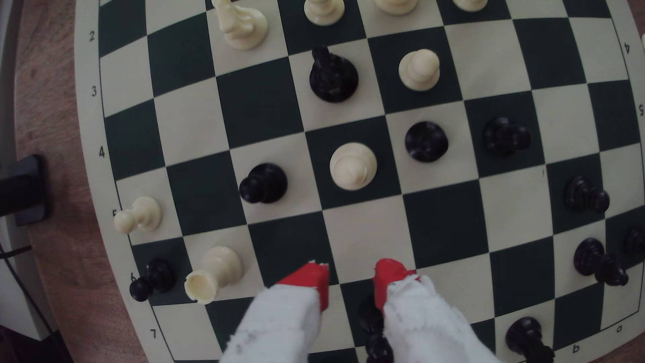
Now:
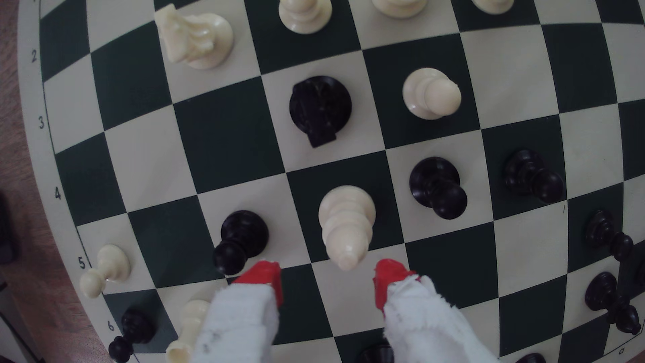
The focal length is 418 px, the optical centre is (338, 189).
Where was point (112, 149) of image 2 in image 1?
[159, 113]
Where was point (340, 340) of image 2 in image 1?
[345, 288]
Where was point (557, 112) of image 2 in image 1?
[530, 89]
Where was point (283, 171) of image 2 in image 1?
[302, 131]
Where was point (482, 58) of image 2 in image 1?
[463, 45]
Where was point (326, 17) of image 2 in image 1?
[340, 13]
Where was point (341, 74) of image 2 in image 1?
[350, 56]
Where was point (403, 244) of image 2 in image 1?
[401, 195]
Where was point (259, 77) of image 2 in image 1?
[287, 57]
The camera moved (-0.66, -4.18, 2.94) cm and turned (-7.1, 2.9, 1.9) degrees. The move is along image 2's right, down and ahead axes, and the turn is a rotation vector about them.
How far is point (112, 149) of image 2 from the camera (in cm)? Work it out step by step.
Same point in image 1: (159, 113)
Lens distortion: too large to triangulate
Depth ≈ 15.0 cm
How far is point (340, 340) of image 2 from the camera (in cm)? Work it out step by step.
Same point in image 1: (345, 288)
Lens distortion: too large to triangulate
Depth ≈ 17.0 cm
